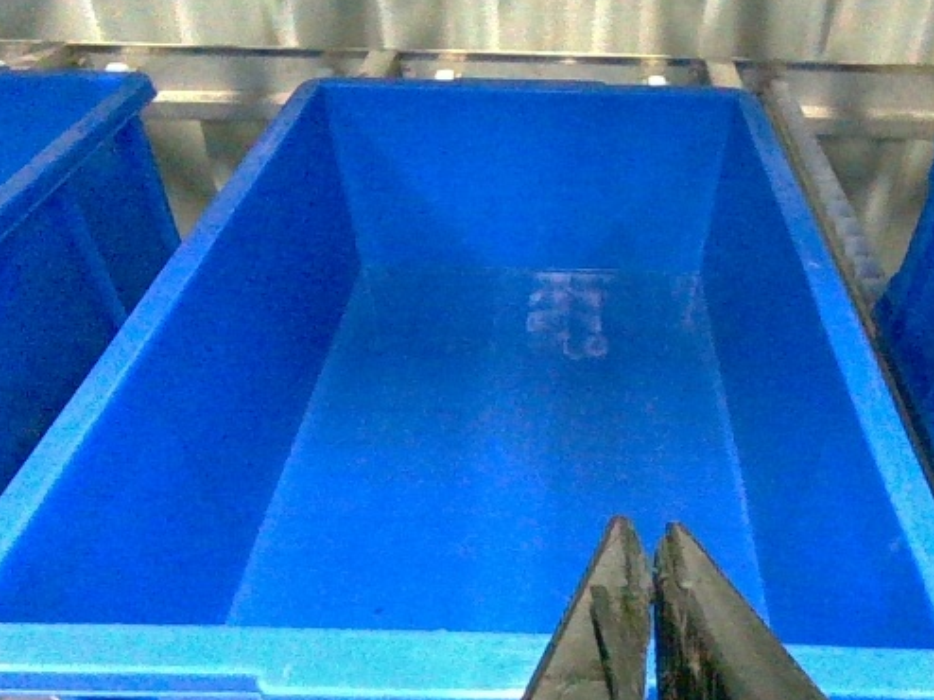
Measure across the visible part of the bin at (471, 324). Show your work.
True span ≈ 37.5 cm
Edge pixels: (8, 494), (873, 362)
Apparent span = √((873 − 8)² + (494 − 362)²) = 875 px
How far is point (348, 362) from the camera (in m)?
0.61
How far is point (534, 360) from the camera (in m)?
0.62
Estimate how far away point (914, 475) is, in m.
0.30
